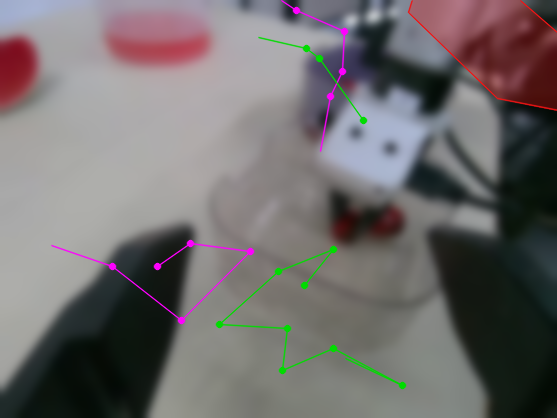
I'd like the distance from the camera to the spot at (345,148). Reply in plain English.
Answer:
I'd say 17.1 cm.
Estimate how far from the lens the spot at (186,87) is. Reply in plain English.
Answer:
Close to 47.2 cm.
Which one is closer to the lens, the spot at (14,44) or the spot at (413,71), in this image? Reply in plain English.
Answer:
Closer: the spot at (413,71)
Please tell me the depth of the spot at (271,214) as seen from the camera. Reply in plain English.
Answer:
It's 30.5 cm away.
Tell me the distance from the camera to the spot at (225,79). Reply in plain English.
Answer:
49.6 cm, roughly.
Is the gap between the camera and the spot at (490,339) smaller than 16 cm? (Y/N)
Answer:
Y
